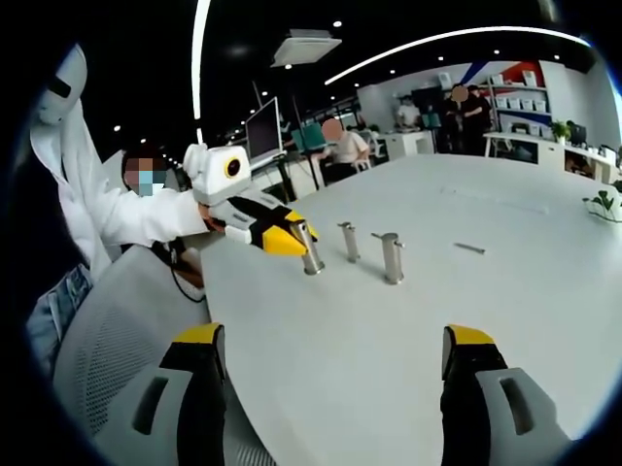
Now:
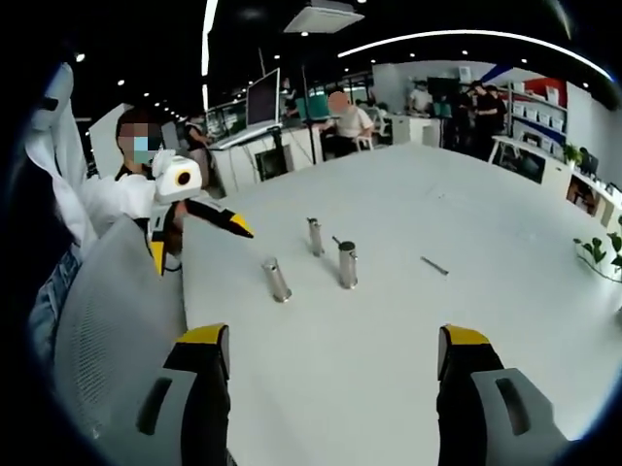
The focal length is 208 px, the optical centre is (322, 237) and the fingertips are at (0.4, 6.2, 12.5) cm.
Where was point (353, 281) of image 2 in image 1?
[399, 275]
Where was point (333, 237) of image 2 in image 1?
[372, 234]
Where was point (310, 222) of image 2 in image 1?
[343, 227]
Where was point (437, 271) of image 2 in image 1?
[474, 251]
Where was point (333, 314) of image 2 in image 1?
[386, 308]
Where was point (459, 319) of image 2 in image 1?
[506, 294]
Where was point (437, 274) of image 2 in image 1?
[474, 254]
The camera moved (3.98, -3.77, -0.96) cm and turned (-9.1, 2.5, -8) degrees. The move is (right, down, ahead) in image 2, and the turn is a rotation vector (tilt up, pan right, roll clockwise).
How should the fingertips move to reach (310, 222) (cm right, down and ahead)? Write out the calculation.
Same point in image 1: (343, 227)
Lens distortion: small
With the camera's turn undone = (343, 227) rotated by (9.1, -2.5, 8) degrees = (338, 196)
Shift in x = 338 - 310 = 28 px
Pixels from centre = 338 - 322 = 16 px
Depth = (focal length * move right - pixels from centre * move ahead) / shift = (208 * 3.98 - 16 * (-0.96)) / 28 = (827.84 - (-15.36)) / 28 = 843.2 / 28 = 30.1 cm
Right of the camera = (x - centre x) * depth / focal length = (310 - 322) * 30.1 / 208 = -1.7 cm
Down from the camera = (y - centre y) * depth / focal length = (222 - 237) * 30.1 / 208 = -2.2 cm
From the fingertips = (right, down, depth) - fingertips = (-1.7, -2.2, 30.1) - (0.4, 6.2, 12.5) = (-2.1, -8.4, 17.6) cm
Is that point where the fingertips would close? no
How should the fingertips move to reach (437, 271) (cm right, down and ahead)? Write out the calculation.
Same point in image 1: (474, 251)
Lens distortion: too large to triangulate
Estimated depth: about 26.5 cm
Right of the camera: about 16.7 cm
Down from the camera: about 4.9 cm
From the fingertips = (right, down, depth) - fingertips = (16.7, 4.9, 26.5) - (0.4, 6.2, 12.5) = (16.3, -1.3, 14.0) cm
Is that point where the fingertips would close? no
